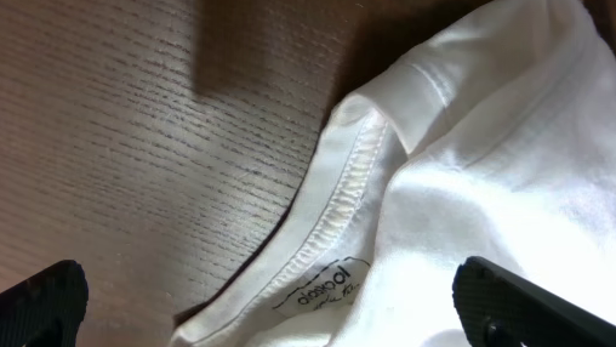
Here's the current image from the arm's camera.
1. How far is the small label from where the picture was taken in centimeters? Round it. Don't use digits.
Seventeen centimetres.
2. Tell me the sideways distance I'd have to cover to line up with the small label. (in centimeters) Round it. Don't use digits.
Right: three centimetres.
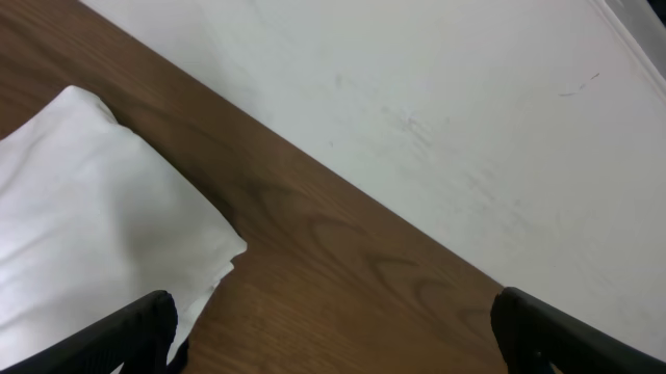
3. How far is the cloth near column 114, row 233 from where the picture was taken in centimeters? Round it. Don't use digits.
Twenty-four centimetres.
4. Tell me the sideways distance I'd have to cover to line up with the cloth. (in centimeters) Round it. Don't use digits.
Left: sixteen centimetres.
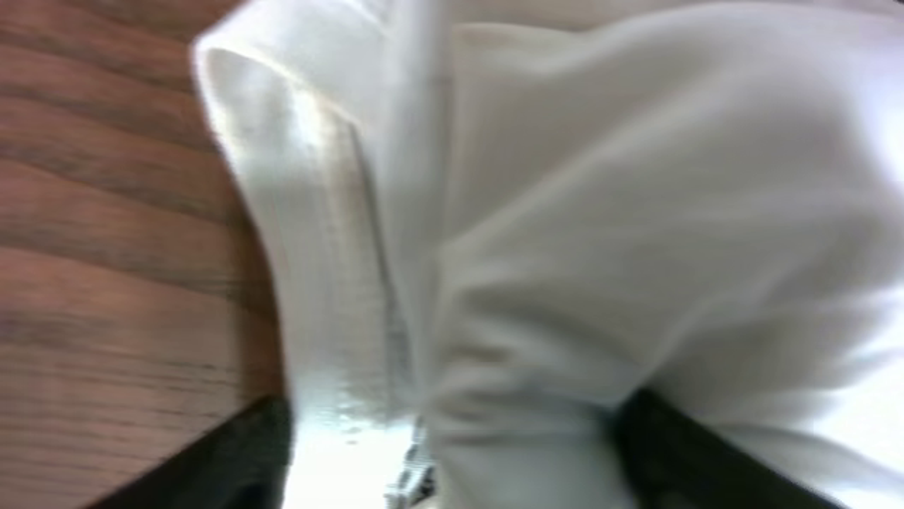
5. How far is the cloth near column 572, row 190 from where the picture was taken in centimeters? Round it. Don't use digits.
Eight centimetres.
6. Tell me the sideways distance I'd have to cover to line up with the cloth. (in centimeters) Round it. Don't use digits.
Right: two centimetres.
